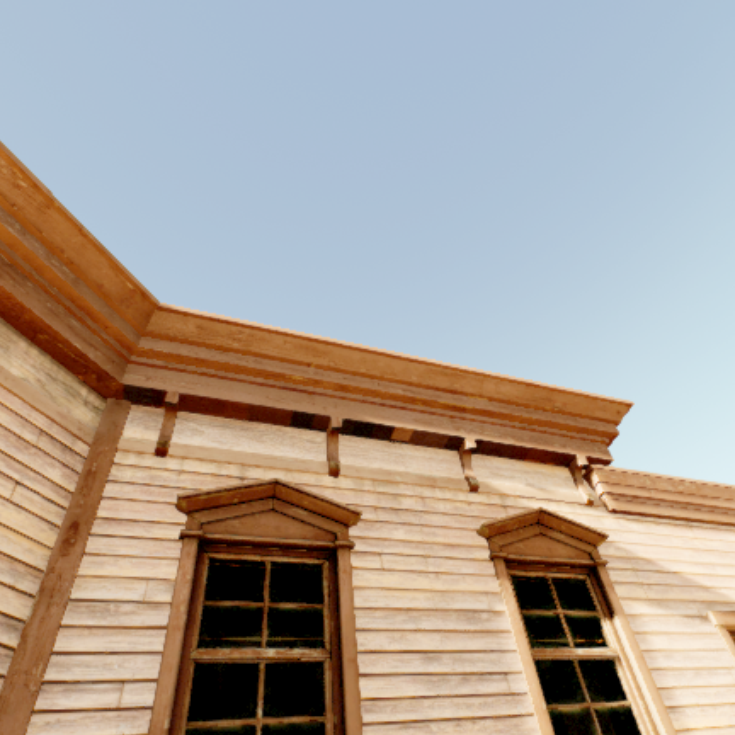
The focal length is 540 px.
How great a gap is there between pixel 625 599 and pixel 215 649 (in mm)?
3601

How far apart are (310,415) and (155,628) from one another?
7.23 ft

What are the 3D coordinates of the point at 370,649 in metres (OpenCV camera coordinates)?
(0.02, 2.02, 3.70)

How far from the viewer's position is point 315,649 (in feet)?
12.1

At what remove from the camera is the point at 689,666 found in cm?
425

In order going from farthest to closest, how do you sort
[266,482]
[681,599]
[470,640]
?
[681,599]
[266,482]
[470,640]

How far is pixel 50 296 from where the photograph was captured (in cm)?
452

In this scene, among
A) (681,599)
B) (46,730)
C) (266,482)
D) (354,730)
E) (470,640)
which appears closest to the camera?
(46,730)

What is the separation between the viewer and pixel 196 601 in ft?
12.2

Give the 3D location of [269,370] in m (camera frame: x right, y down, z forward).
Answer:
(-0.87, 0.06, 5.19)

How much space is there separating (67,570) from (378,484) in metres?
2.43

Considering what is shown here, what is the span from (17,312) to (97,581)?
202 cm

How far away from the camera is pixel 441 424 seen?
5.53 metres

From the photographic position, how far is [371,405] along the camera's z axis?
17.8ft

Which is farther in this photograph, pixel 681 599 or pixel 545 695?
pixel 681 599

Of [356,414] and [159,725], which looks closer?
[159,725]

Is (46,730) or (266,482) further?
(266,482)

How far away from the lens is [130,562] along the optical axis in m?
3.78

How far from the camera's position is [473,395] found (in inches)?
228

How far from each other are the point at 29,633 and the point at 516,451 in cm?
436

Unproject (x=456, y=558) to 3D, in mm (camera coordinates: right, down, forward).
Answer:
(785, 1682, 4513)

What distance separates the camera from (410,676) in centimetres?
361

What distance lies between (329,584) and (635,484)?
380 cm
